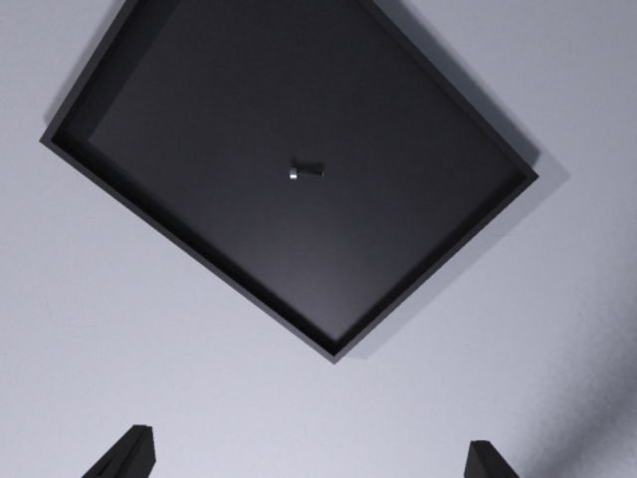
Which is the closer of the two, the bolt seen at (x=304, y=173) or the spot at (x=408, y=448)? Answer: the bolt seen at (x=304, y=173)
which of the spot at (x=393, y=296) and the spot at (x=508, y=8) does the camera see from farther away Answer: the spot at (x=393, y=296)
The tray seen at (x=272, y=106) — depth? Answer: 30.0 centimetres
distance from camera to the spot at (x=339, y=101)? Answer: 29.8 centimetres
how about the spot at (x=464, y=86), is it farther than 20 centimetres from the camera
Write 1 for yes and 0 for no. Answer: 1
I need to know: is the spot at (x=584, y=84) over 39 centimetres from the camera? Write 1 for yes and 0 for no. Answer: 0
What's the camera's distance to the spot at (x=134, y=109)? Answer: 30.3 centimetres
